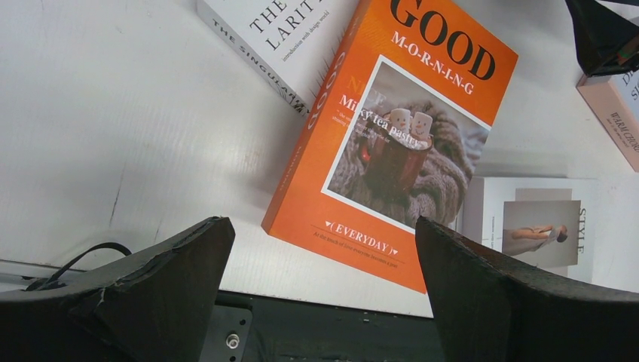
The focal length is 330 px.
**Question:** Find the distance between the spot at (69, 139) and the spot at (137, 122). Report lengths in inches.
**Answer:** about 2.2 inches

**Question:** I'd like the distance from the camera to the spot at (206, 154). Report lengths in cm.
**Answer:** about 32.3 centimetres

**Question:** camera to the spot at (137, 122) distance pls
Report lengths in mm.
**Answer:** about 300 millimetres

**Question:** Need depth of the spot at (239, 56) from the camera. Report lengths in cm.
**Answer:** about 32.8 centimetres

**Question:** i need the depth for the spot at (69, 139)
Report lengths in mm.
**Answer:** about 283 millimetres

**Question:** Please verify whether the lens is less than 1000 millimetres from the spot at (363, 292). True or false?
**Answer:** true

